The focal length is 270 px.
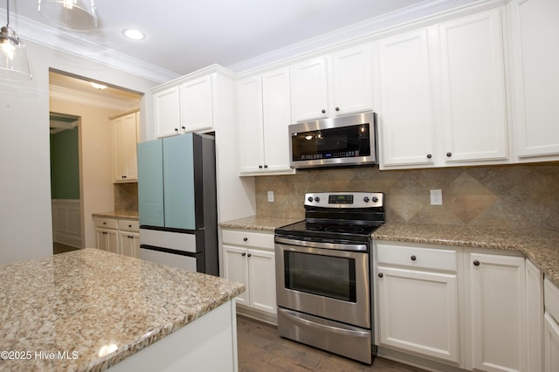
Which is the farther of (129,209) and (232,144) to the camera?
(129,209)

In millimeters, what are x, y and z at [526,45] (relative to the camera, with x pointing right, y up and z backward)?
(1450, 824, -1573)

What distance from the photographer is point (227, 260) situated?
257 cm

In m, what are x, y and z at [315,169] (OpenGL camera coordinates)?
(0.35, 0.16, -2.60)

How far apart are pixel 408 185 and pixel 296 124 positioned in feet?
3.57

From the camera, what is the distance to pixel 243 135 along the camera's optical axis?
280 centimetres

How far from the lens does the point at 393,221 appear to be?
230 centimetres

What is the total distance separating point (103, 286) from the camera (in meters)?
0.99

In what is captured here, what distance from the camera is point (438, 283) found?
1668mm

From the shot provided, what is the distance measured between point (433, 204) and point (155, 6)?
268 centimetres

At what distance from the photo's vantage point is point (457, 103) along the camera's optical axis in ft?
6.01

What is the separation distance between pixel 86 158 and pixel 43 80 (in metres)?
2.08

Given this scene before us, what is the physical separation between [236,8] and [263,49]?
707mm

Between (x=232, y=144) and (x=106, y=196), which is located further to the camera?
(x=106, y=196)

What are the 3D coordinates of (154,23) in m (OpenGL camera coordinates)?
(-1.05, 1.37, -2.25)

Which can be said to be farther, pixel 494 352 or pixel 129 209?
pixel 129 209

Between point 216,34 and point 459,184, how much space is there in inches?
96.3

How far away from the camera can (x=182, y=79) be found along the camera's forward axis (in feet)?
9.35

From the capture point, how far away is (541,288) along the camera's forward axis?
4.31 feet

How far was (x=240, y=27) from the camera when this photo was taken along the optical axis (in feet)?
7.76

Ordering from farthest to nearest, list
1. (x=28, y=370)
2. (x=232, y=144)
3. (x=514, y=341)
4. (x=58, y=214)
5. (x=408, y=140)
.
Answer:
(x=58, y=214)
(x=232, y=144)
(x=408, y=140)
(x=514, y=341)
(x=28, y=370)

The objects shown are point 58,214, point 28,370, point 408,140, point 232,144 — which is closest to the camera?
point 28,370

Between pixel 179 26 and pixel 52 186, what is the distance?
533 cm
